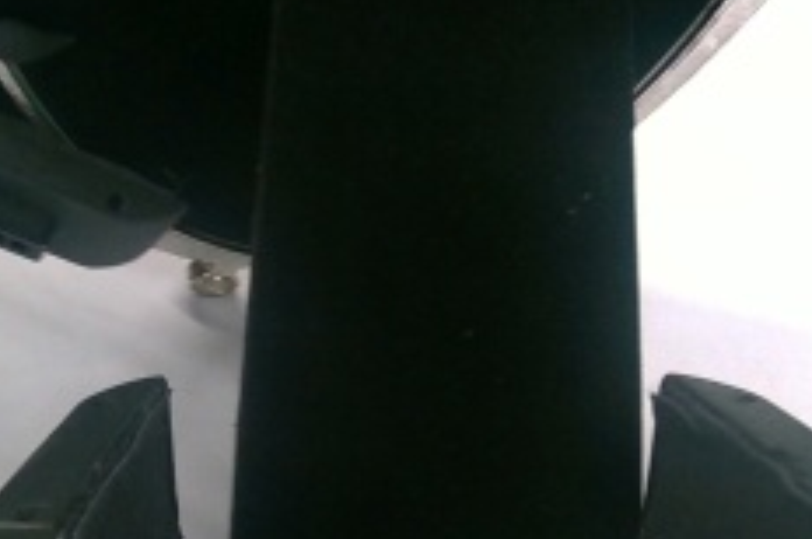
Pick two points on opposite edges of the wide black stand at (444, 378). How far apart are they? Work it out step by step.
Physical span: about 5.0 cm
Edge pixels: (246, 378), (638, 378)
Span in the image = 638 - 246 = 392 px
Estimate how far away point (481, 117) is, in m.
0.102
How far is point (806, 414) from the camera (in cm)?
16.6
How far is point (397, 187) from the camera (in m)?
0.102
